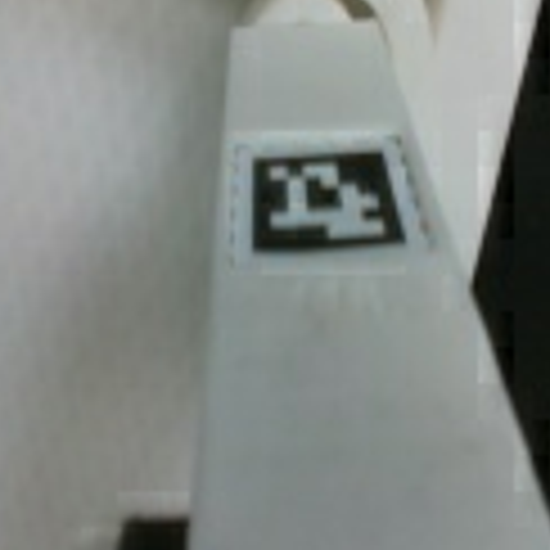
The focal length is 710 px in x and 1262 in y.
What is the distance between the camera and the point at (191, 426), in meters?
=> The camera is 0.202 meters from the point at (191, 426).
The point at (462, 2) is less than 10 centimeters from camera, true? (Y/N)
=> N
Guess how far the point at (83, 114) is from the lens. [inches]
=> 7.2 inches from the camera.
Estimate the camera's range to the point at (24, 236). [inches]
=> Roughly 7.5 inches.
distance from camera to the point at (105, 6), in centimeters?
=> Approximately 17.8 centimeters.
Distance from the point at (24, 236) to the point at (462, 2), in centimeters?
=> Close to 11.6 centimeters.
